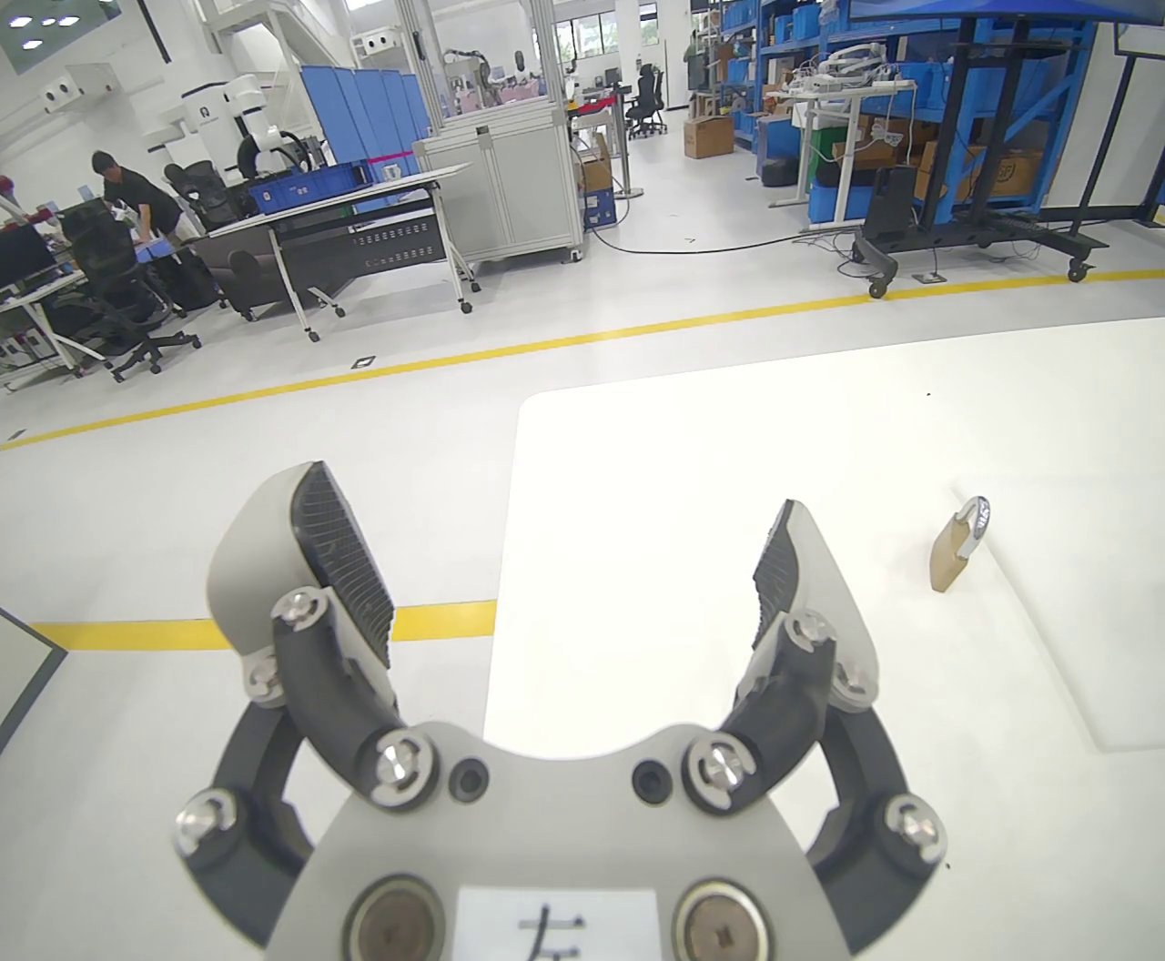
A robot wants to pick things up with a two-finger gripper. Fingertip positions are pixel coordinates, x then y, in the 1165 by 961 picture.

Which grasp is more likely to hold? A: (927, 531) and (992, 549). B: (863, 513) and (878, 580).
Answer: A

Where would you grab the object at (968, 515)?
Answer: [[930, 533], [988, 549]]

